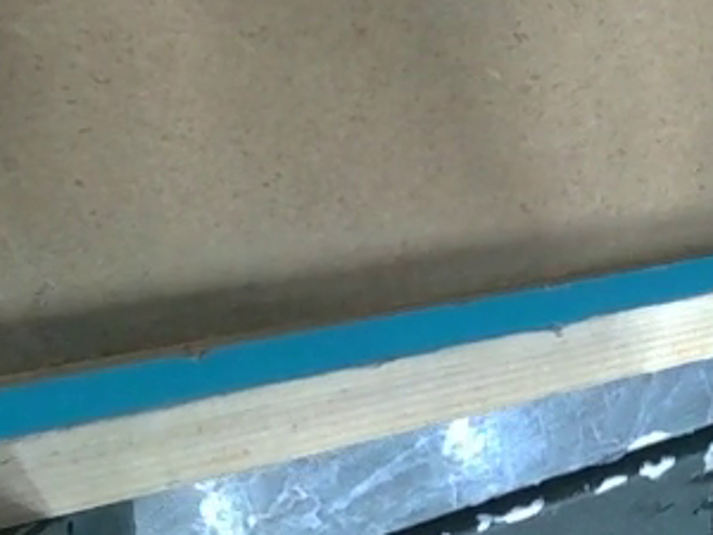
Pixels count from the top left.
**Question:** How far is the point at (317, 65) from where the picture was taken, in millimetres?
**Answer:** Approximately 119 mm.

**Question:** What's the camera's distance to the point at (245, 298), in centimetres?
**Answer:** Maybe 13.4 cm.

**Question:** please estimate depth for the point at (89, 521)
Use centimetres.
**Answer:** Close to 13.1 cm.

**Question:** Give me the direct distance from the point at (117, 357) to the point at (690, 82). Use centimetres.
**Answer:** It's about 8.5 cm.

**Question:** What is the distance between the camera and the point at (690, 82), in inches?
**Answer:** Roughly 5.6 in from the viewpoint.

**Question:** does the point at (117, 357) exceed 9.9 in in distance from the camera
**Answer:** No

